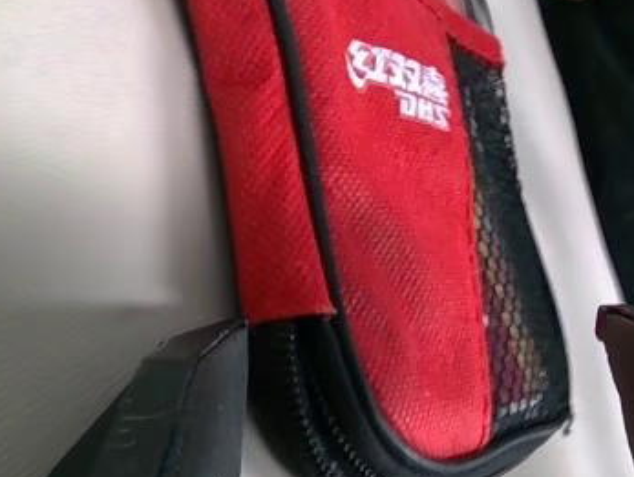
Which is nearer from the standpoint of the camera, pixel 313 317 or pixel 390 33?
pixel 313 317

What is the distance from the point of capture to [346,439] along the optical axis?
4.17 inches

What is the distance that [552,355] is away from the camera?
193mm

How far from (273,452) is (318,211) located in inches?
1.49

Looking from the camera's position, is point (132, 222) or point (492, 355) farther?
point (492, 355)

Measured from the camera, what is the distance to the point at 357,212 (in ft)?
0.383

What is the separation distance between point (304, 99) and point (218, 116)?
0.044ft

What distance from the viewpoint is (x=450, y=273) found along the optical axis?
0.480 ft

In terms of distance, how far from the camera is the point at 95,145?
0.099m

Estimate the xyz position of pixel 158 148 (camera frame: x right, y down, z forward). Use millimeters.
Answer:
(-23, -13, 107)

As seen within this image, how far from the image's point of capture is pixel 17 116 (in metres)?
0.090

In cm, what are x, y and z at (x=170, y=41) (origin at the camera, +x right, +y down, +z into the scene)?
(-2.3, -3.1, 11.5)

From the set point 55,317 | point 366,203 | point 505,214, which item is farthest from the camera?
point 505,214

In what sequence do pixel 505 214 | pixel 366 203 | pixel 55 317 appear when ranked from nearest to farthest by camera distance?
pixel 55 317 < pixel 366 203 < pixel 505 214

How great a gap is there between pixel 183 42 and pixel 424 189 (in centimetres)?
5.6

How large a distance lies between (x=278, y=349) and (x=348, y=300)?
13 mm

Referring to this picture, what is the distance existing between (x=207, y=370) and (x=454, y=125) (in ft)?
0.335

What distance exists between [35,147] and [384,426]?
0.062 m

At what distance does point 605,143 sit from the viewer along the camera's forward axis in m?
0.622

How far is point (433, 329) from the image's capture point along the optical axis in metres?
0.131

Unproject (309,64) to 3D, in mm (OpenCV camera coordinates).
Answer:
(-1, -27, 115)

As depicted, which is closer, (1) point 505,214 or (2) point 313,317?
(2) point 313,317

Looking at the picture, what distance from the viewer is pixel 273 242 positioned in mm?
106
